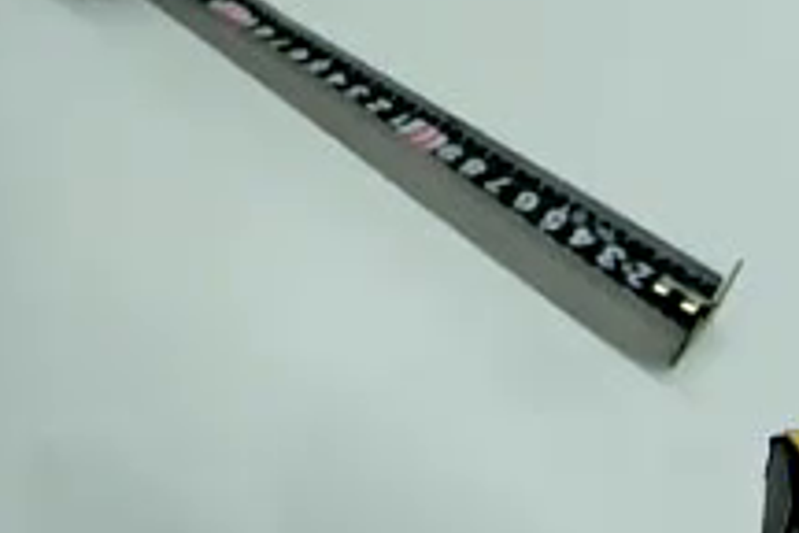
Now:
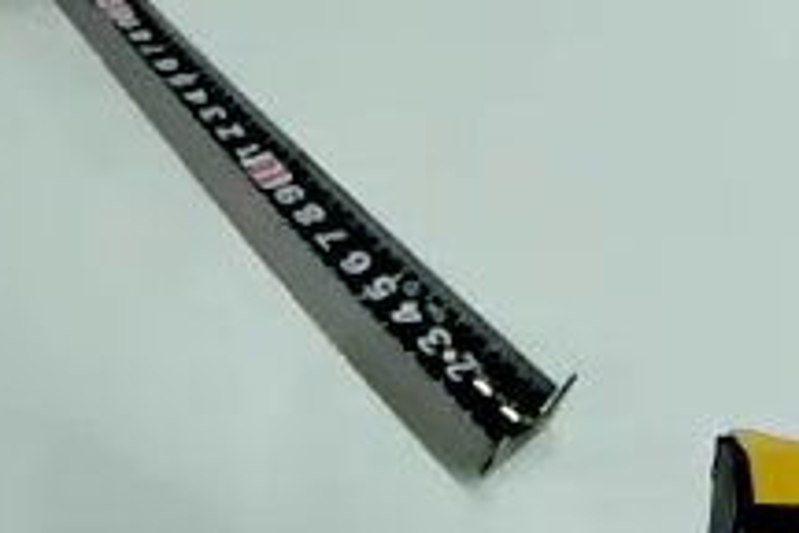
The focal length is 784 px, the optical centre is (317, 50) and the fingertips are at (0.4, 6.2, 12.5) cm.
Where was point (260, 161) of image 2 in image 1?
[414, 127]
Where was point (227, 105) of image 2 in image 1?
[367, 83]
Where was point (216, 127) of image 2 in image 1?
[365, 104]
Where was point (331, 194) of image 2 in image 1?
[487, 148]
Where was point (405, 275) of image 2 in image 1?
[571, 206]
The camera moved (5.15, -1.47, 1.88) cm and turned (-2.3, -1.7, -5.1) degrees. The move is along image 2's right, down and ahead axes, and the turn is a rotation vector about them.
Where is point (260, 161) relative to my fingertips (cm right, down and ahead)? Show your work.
Same point in image 1: (414, 127)
Lens distortion: small
Corrected for the turn = (414, 127) rotated by (2.3, 1.7, 5.1) degrees = (431, 105)
Disparity in x = 431 − 260 = 171 px
Pixels from centre = 431 − 317 = 114 px
Depth = (focal length × move right − pixels from centre × move ahead) ÷ disparity = (784 × 5.15 − 114 × 1.88) ÷ 171 = (4037.6 − 214.32) ÷ 171 = 3823.28 ÷ 171 = 22.4 cm
Right of the camera = (x − centre x) × depth ÷ focal length = (260 − 317) × 22.4 ÷ 784 = -1.6 cm
Down from the camera = (y − centre y) × depth ÷ focal length = (161 − 50) × 22.4 ÷ 784 = 3.2 cm
From the fingertips = (right, down, depth) − fingertips = (-1.6, 3.2, 22.4) − (0.4, 6.2, 12.5) = (-2.0, -3.0, 9.9) cm
Between the fingers? no
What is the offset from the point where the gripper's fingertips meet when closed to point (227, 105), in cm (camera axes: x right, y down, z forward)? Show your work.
Same point in image 1: (367, 83)
Lens distortion: small
Corrected for the turn = (367, 83) rotated by (2.3, 1.7, 5.1) degrees = (389, 57)
Disparity in x = 389 − 227 = 162 px
Pixels from centre = 389 − 317 = 72 px
Depth = (focal length × move right − pixels from centre × move ahead) ÷ disparity = (784 × 5.15 − 72 × 1.88) ÷ 162 = (4037.6 − 135.36) ÷ 162 = 3902.24 ÷ 162 = 24.1 cm
Right of the camera = (x − centre x) × depth ÷ focal length = (227 − 317) × 24.1 ÷ 784 = -2.8 cm
Down from the camera = (y − centre y) × depth ÷ focal length = (105 − 50) × 24.1 ÷ 784 = 1.7 cm
From the fingertips = (right, down, depth) − fingertips = (-2.8, 1.7, 24.1) − (0.4, 6.2, 12.5) = (-3.2, -4.5, 11.6) cm
Between the fingers? no
